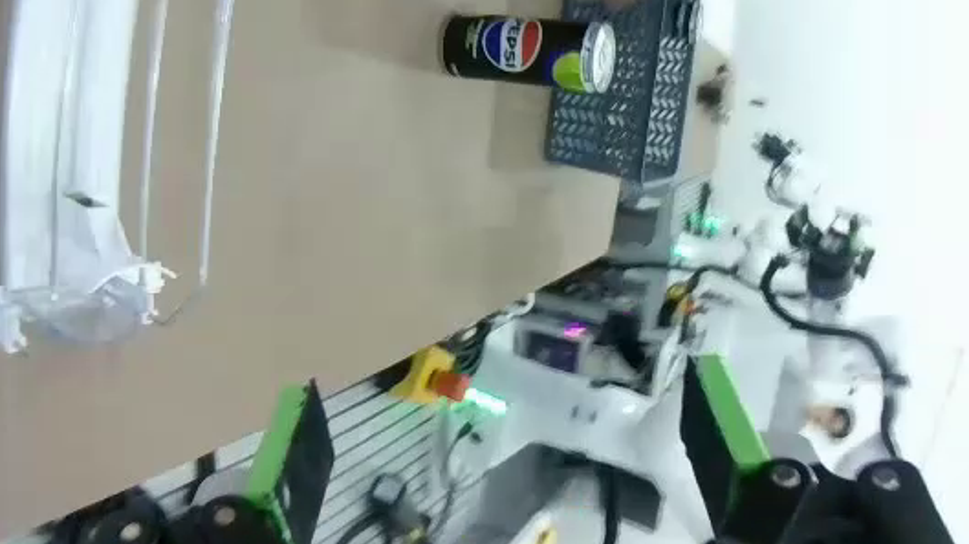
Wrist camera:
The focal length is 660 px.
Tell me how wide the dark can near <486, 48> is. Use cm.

roughly 5.1 centimeters

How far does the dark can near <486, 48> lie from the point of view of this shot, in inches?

roughly 20.7 inches

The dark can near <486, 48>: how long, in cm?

roughly 14.4 centimeters

